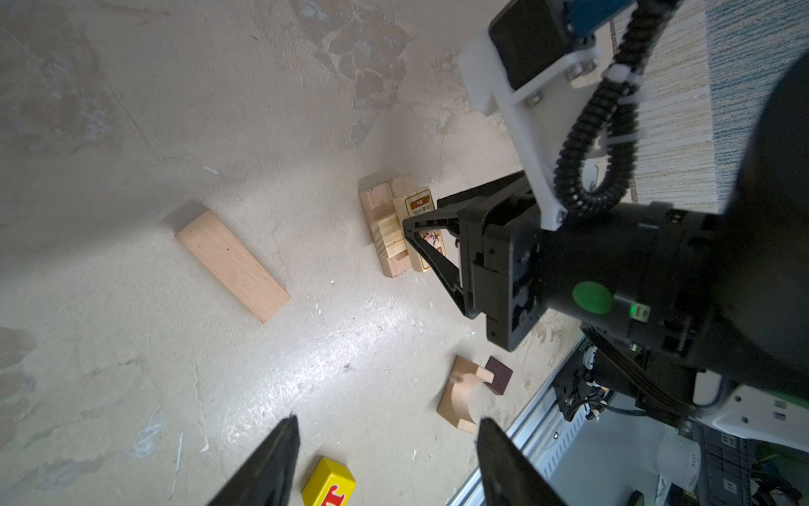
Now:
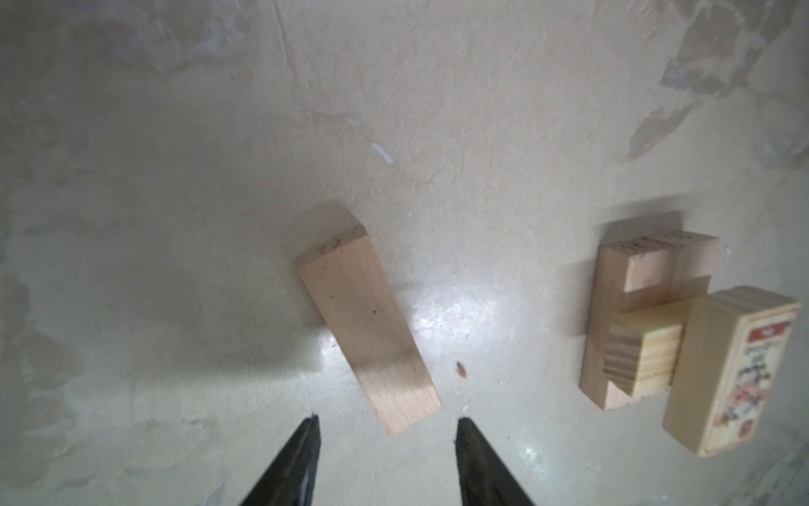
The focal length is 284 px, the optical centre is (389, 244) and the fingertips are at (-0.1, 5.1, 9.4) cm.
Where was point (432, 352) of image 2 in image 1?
[281, 274]
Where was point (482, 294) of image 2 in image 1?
[300, 233]
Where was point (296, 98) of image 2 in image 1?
[150, 152]
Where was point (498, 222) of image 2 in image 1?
[293, 192]
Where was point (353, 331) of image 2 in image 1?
[218, 263]
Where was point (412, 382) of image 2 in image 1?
[266, 286]
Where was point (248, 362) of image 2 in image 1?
[158, 310]
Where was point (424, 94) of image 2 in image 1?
[225, 136]
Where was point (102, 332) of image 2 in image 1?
[47, 315]
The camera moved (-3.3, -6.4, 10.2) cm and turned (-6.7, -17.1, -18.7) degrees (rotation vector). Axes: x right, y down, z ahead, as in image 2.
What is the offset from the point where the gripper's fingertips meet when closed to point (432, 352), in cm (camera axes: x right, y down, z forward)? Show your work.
Match in image 1: (281, 274)
Lens distortion: small
Corrected for the turn = (281, 274) rotated by (6.7, 17.1, 18.7) degrees = (371, 220)
Shift in y = 220 − 352 = -132 px
Pixels from centre = 220 − 244 = -24 px
Depth = (focal length × move down − pixels from centre × move ahead) ÷ shift = (284 × (-6.4) − (-24) × 10.2) ÷ (-132) = (-1817.6 − (-244.8)) ÷ (-132) = -1572.8 ÷ (-132) = 11.9 cm
Right of the camera ≈ 1.9 cm
Down from the camera ≈ 4.3 cm
From the fingertips = (right, down, depth) − fingertips = (1.9, 4.3, 11.9) − (-0.1, 5.1, 9.4) = (2.0, -0.8, 2.5) cm
Between the fingers? no
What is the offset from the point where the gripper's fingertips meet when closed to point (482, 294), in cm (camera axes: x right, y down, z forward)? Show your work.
Match in image 1: (300, 233)
Lens distortion: small
Corrected for the turn = (300, 233) rotated by (6.7, 17.1, 18.7) degrees = (399, 187)
Shift in y = 187 − 294 = -107 px
Pixels from centre = 187 − 244 = -57 px
Depth = (focal length × move down − pixels from centre × move ahead) ÷ shift = (284 × (-6.4) − (-57) × 10.2) ÷ (-107) = (-1817.6 − (-581.4)) ÷ (-107) = -1236.2 ÷ (-107) = 11.6 cm
Right of the camera = (x − centre x) × depth ÷ focal length = (482 − 389) × 11.6 ÷ 284 = 3.8 cm
Down from the camera = (y − centre y) × depth ÷ focal length = (294 − 244) × 11.6 ÷ 284 = 2.0 cm
From the fingertips = (right, down, depth) − fingertips = (3.8, 2.0, 11.6) − (-0.1, 5.1, 9.4) = (3.9, -3.1, 2.2) cm
Between the fingers? no
